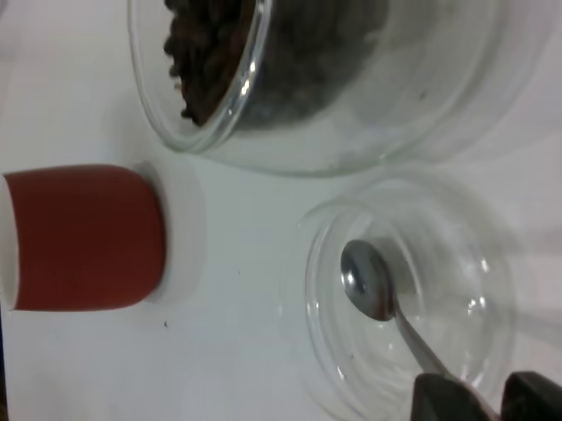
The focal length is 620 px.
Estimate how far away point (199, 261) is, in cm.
34.9
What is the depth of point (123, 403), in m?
0.486
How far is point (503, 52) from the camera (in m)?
0.171
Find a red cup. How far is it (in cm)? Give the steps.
Location: (87, 239)
Endpoints: (76, 165), (84, 310)
Span in the image = sqrt((84 - 76)^2 + (310 - 165)^2) = 145 px
Actual span: about 8.8 cm
Distance from the camera = focal length * actual span / span in the image = 620 * 8.8 / 145 = 37.6 cm
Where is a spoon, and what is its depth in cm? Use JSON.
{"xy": [370, 281], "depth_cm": 21.1}
